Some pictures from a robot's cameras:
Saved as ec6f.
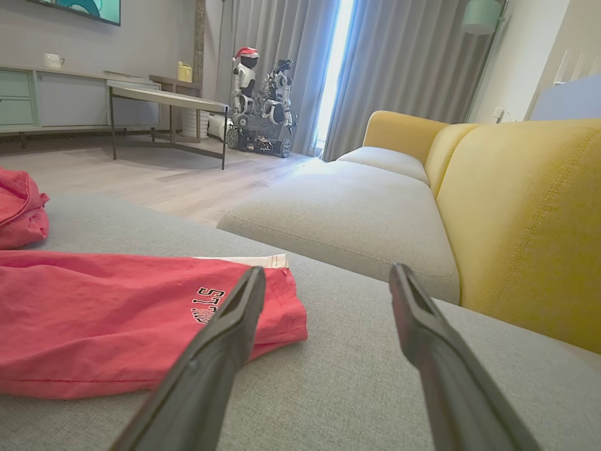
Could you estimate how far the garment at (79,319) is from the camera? 0.24 metres.
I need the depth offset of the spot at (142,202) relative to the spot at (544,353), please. 1.22 metres.
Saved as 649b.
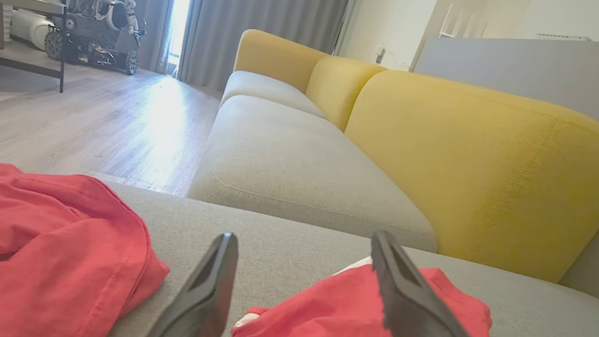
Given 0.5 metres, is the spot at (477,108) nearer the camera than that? No.
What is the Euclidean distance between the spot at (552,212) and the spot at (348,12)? 3.30 metres.
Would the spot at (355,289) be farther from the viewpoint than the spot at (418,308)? Yes.
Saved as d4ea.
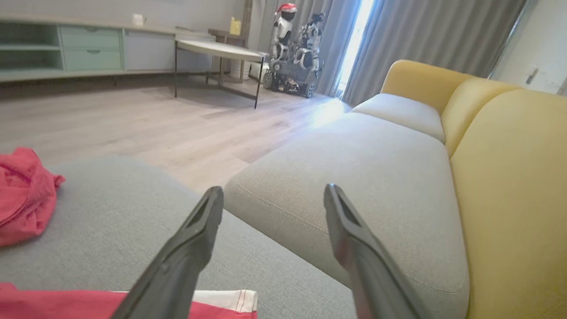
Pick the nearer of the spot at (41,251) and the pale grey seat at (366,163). The spot at (41,251).
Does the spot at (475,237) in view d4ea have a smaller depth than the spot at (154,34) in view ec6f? Yes.
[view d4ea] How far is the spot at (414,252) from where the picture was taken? 0.48 metres.
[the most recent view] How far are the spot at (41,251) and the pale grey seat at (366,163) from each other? 0.74 metres.
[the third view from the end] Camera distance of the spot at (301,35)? 3.64 metres.
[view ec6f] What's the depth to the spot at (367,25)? 3.41 metres.
